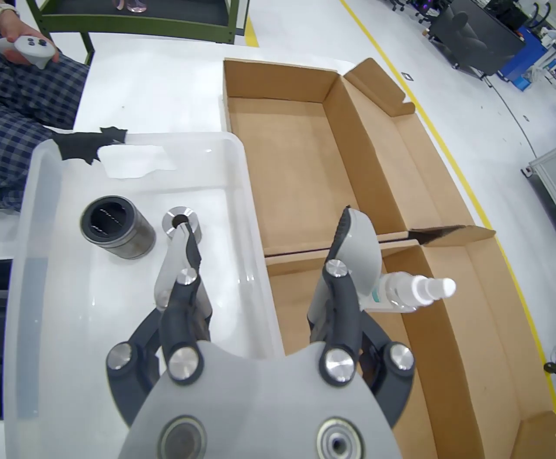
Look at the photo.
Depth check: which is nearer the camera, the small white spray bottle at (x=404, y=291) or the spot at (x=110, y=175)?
small white spray bottle at (x=404, y=291)

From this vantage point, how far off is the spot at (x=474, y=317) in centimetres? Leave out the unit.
27.9

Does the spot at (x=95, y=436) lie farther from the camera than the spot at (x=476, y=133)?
No.

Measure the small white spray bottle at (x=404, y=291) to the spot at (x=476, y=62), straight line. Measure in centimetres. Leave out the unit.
423.1

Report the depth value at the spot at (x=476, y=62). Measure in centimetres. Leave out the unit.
246.5

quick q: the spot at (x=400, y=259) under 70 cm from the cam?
Yes.

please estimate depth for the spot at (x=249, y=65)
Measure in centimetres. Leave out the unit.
33.5

